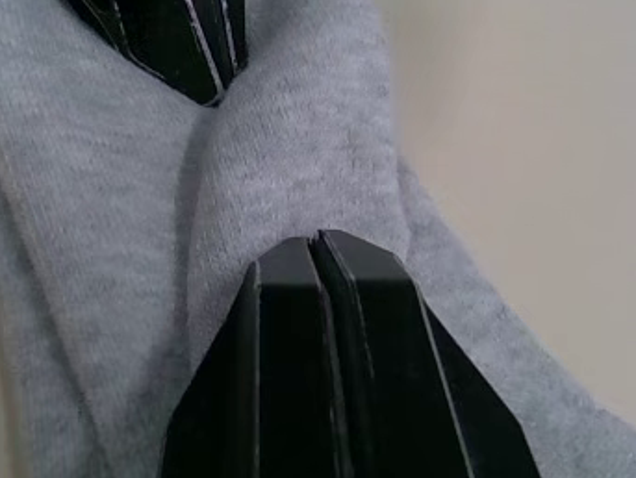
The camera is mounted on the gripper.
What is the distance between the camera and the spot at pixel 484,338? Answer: 105 millimetres
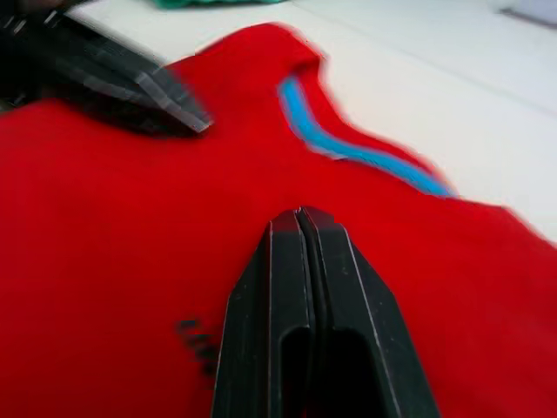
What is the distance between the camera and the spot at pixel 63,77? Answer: 115 millimetres
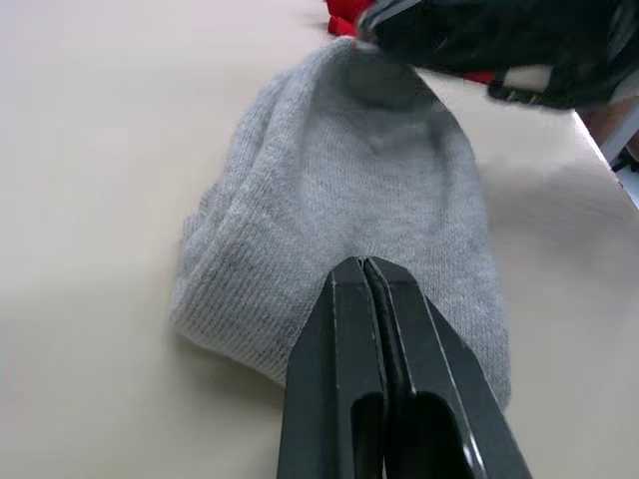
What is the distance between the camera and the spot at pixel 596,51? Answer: 125 millimetres
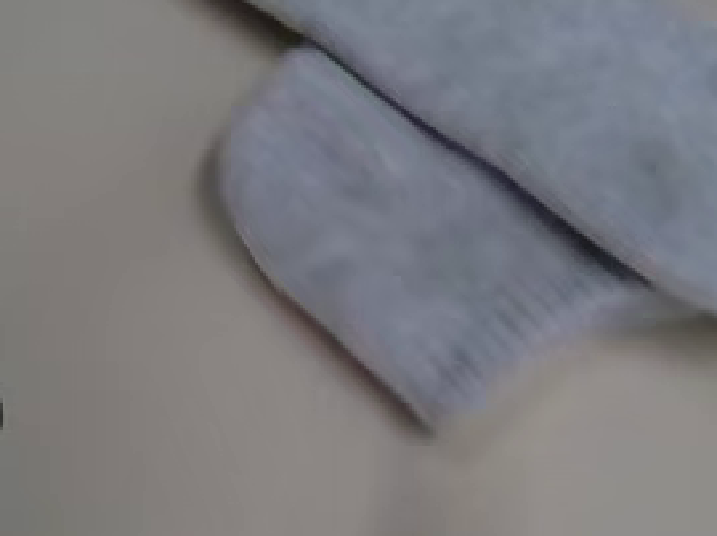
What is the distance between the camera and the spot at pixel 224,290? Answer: 173 millimetres
